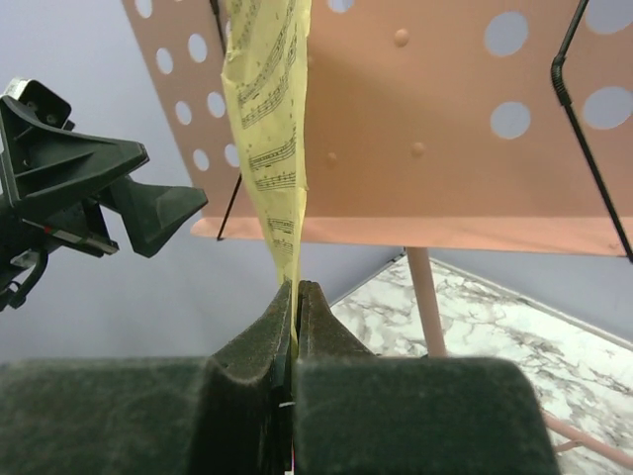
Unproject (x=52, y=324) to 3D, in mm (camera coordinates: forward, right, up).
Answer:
(663, -462, -145)

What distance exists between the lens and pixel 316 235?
29.3 centimetres

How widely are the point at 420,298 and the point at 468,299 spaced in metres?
0.503

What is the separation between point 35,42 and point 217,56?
0.434 meters

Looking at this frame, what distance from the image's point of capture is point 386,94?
0.783 feet

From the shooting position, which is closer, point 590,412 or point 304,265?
point 590,412

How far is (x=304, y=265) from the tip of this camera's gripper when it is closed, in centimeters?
76.2

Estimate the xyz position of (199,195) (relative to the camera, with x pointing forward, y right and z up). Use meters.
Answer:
(0.313, -0.097, 0.036)

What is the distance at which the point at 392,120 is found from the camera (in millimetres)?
244

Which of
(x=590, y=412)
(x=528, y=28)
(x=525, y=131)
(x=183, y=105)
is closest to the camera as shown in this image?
(x=528, y=28)

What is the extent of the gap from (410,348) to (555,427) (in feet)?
0.867

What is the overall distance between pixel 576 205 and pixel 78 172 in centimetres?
30.0

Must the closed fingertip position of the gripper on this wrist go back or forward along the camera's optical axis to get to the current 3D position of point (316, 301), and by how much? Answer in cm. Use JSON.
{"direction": "back", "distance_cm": 2.9}

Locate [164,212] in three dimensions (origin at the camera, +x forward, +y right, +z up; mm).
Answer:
(317, -127, 23)

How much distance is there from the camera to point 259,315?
0.885 m

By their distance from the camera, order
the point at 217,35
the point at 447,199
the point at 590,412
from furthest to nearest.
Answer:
the point at 590,412 > the point at 217,35 > the point at 447,199

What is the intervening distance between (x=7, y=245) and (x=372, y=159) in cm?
26.9

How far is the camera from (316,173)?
29.4cm

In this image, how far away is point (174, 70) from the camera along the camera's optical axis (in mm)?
322

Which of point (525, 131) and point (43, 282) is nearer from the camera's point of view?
point (525, 131)

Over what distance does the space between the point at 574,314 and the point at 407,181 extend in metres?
0.632

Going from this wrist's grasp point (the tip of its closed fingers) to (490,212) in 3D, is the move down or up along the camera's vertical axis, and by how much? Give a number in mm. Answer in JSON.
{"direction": "up", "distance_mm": 37}

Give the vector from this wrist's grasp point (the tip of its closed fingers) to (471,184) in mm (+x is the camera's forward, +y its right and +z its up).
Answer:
(87, 98, 53)

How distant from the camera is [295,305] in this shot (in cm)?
11.5

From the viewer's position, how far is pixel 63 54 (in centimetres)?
56.1

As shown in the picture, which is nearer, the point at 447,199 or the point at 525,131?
the point at 525,131

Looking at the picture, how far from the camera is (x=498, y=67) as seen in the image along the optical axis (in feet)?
0.659
